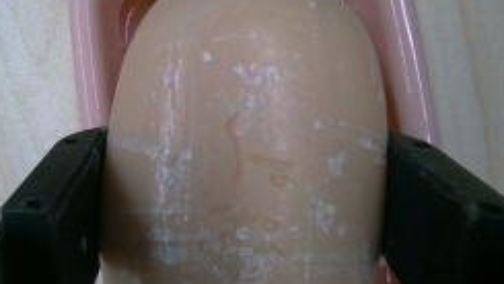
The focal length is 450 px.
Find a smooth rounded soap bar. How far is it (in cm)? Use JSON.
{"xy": [245, 161], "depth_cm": 7.5}
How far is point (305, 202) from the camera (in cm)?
7.5
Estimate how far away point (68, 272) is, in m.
0.071
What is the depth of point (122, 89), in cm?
8.5
